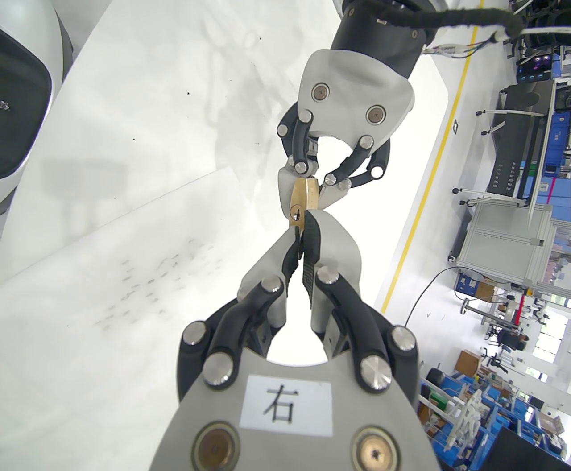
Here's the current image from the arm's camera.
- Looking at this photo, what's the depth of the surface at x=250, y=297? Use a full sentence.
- The camera sees the surface at x=250, y=297 at a depth of 8.2 centimetres.
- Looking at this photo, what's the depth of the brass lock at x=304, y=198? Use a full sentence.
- The camera sees the brass lock at x=304, y=198 at a depth of 15.3 centimetres.
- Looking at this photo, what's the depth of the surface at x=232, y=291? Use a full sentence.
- The camera sees the surface at x=232, y=291 at a depth of 29.5 centimetres.
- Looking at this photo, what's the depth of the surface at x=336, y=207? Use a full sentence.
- The camera sees the surface at x=336, y=207 at a depth of 37.6 centimetres.
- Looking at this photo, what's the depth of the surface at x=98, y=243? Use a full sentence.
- The camera sees the surface at x=98, y=243 at a depth of 20.3 centimetres.
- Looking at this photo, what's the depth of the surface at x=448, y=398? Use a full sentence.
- The camera sees the surface at x=448, y=398 at a depth of 261.5 centimetres.
